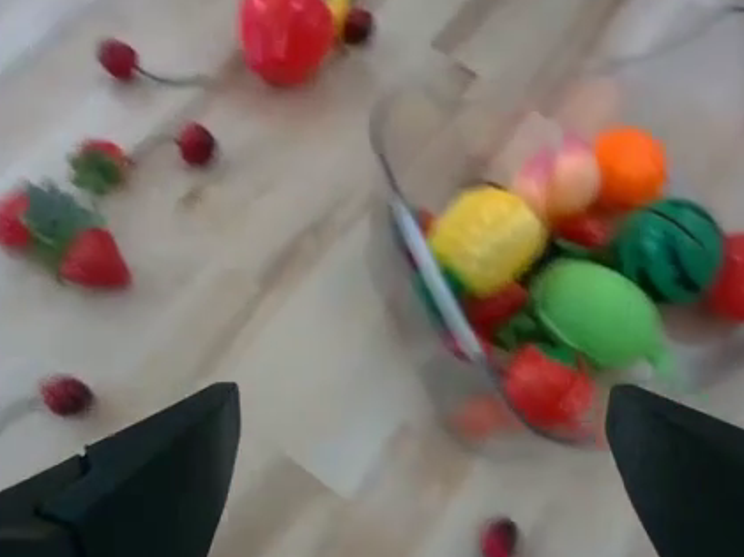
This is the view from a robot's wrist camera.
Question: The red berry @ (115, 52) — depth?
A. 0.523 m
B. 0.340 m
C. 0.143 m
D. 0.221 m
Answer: B

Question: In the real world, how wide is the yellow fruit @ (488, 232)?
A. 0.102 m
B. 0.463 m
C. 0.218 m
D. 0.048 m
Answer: D

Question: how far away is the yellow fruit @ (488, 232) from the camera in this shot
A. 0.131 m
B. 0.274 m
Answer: B

